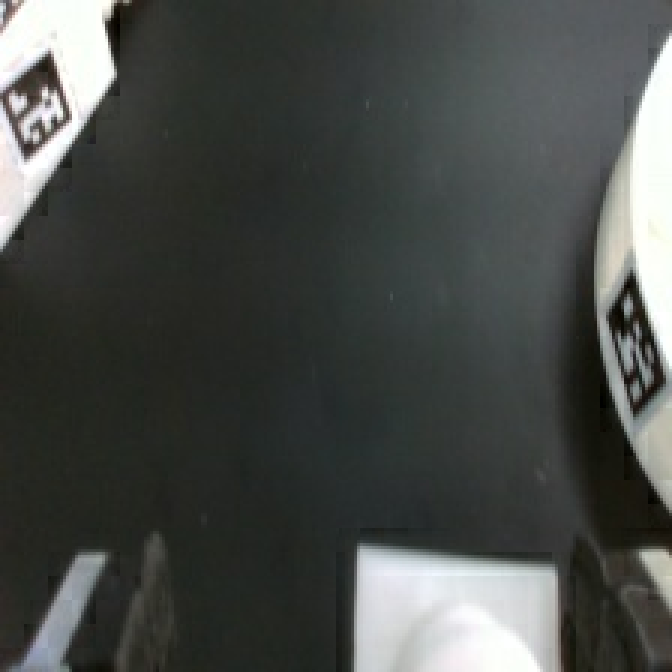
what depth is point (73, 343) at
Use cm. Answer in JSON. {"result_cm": 17.5}
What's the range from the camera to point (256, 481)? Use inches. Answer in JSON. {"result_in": 6.1}
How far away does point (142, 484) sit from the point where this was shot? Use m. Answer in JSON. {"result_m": 0.160}
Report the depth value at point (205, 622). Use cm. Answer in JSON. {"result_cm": 14.7}
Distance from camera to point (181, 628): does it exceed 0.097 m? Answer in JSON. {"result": true}
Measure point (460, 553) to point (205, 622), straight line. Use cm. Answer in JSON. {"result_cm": 7.9}
